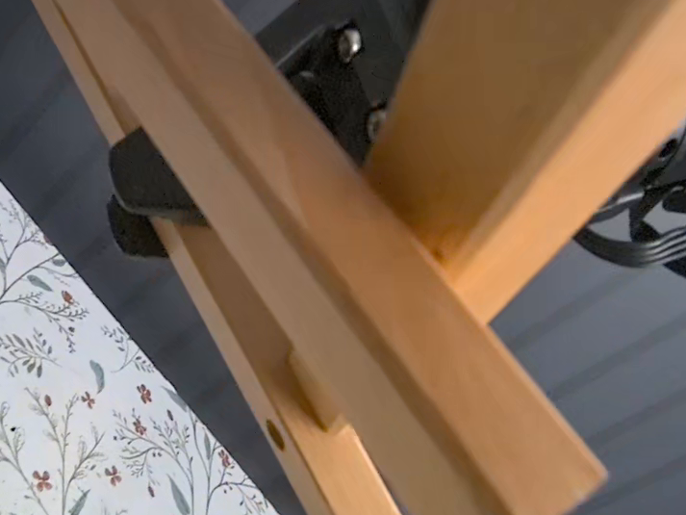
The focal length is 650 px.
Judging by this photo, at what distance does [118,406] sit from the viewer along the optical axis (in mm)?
456

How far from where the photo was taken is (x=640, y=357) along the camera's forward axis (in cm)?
59.4

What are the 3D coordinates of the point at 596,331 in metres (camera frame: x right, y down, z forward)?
(0.200, 0.062, 0.587)

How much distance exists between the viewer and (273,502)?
618 mm

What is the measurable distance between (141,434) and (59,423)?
0.274 feet

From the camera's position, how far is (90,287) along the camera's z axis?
0.56 metres

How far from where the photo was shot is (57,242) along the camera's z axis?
54.3cm

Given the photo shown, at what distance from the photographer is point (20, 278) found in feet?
1.44

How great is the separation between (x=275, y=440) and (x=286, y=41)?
0.09 meters

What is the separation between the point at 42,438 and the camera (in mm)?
370

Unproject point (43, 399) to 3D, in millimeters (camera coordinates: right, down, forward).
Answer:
(-196, 86, 389)

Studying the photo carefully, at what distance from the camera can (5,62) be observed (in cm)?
50.1

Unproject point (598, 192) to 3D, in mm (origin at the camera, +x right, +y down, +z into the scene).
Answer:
(27, -6, 80)

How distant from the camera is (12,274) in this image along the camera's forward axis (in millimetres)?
434
